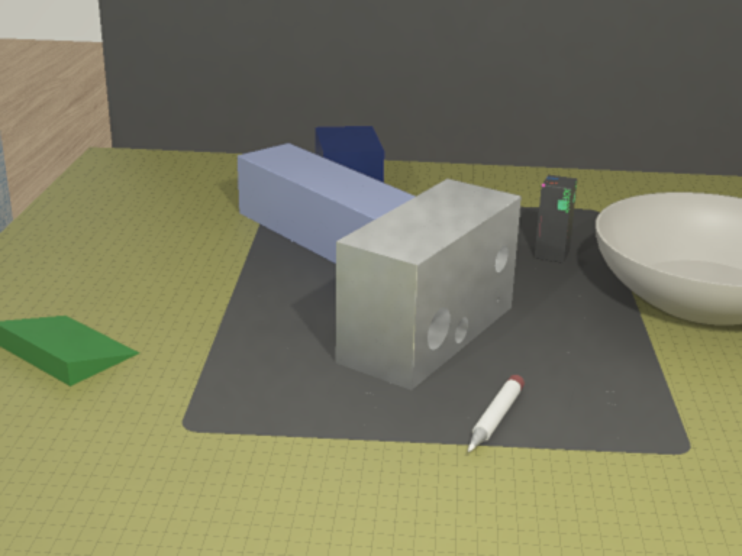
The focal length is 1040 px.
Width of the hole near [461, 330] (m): 0.020
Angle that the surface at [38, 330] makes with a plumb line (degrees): 73
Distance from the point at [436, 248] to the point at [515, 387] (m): 0.110
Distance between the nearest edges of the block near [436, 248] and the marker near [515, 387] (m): 0.053
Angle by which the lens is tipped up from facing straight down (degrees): 64
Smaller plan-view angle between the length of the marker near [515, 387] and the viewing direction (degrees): 25
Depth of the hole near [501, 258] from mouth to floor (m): 0.007
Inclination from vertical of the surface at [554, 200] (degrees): 0
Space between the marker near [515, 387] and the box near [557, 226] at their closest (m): 0.222
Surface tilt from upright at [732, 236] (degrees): 42
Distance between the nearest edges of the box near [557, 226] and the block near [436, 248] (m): 0.099
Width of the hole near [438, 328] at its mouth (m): 0.031
